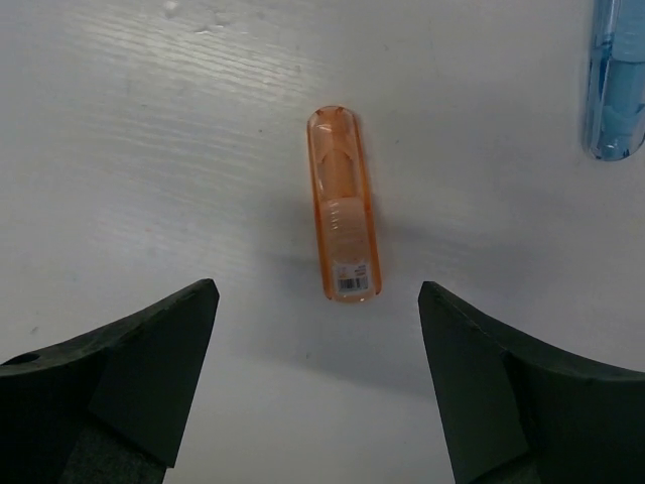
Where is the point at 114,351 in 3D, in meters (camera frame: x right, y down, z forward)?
(-0.045, 0.023, 0.081)

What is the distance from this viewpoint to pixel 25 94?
0.553 feet

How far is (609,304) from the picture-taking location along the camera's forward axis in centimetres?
18.6

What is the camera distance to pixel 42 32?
0.161 metres

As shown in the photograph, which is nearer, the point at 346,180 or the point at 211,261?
the point at 346,180

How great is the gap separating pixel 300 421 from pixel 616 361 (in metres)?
0.165

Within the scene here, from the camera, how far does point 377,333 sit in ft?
0.645

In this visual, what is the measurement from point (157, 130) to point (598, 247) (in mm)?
203

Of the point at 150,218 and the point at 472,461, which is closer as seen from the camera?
the point at 472,461

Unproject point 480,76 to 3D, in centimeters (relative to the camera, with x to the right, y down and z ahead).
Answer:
(6.0, -6.5, 15.8)

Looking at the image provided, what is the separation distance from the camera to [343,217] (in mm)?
163

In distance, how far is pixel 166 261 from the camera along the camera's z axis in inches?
7.47

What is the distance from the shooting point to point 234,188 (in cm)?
17.7

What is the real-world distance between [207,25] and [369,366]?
0.565 feet

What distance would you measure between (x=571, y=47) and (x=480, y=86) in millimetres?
37

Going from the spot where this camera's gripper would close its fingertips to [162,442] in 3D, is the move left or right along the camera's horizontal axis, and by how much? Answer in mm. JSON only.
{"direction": "left", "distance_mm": 39}

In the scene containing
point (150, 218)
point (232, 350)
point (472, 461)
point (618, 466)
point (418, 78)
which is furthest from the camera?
point (232, 350)

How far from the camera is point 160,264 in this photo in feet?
0.625

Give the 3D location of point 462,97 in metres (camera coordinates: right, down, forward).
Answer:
(0.053, -0.058, 0.161)

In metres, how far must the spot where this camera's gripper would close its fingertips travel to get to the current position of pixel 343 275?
0.025

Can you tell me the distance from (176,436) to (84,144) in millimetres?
133

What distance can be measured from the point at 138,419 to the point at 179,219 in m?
0.108

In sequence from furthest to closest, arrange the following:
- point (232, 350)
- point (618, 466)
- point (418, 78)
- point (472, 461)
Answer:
point (232, 350), point (418, 78), point (472, 461), point (618, 466)

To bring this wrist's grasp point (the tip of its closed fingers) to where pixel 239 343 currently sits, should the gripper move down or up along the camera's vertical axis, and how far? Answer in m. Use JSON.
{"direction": "down", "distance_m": 0.034}

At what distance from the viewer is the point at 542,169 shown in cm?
16.8

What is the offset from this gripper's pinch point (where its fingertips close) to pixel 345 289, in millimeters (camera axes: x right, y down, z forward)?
(12, 3, 26)

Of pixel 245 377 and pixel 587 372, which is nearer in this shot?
pixel 587 372
